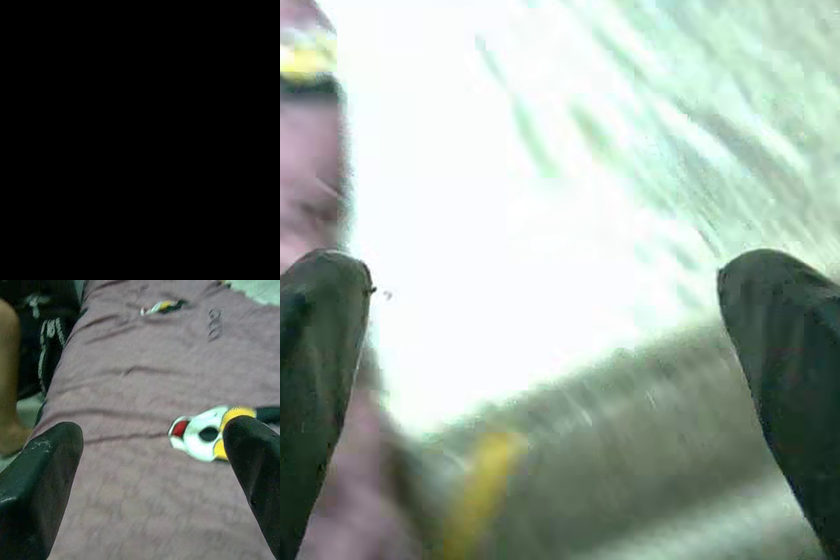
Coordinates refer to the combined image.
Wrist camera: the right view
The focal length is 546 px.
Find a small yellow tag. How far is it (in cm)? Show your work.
Pixel: (480, 482)
Endpoints: (463, 488), (499, 505)
Size in pixels = sqrt((499 - 463)^2 + (505 - 488)^2) = 40 px
Actual size: about 1.3 cm
Distance from the camera = focal length * actual size / size in pixels = 546 * 1.3 / 40 = 17.7 cm
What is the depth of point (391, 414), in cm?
17.1
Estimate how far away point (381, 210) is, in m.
0.246
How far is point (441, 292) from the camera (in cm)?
20.3
